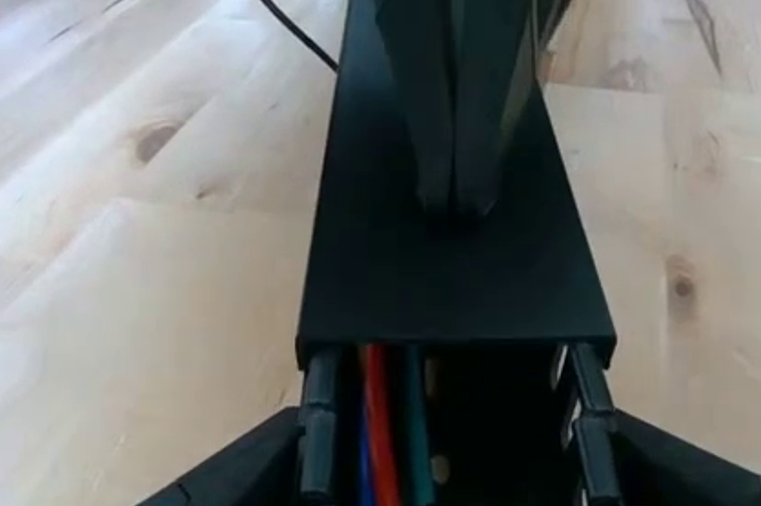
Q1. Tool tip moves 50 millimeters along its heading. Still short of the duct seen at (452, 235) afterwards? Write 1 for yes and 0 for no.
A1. 0

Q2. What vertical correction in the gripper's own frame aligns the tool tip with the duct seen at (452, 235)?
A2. up: 33 millimeters

